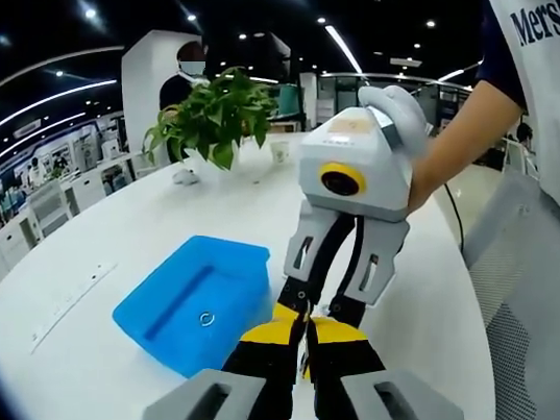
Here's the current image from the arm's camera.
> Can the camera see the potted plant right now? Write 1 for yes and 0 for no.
1
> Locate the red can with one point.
not found
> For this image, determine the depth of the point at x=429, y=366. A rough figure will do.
5 inches
